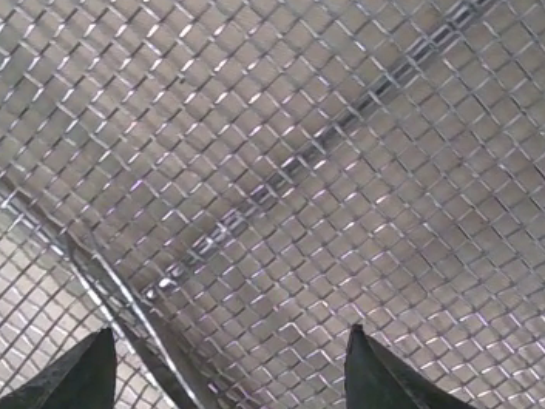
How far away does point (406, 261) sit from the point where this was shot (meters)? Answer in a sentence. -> The distance between the lens and point (406, 261) is 0.158 meters.
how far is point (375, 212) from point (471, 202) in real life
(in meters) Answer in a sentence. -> The distance of point (471, 202) from point (375, 212) is about 0.021 meters.
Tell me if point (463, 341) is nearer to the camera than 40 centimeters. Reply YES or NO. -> YES
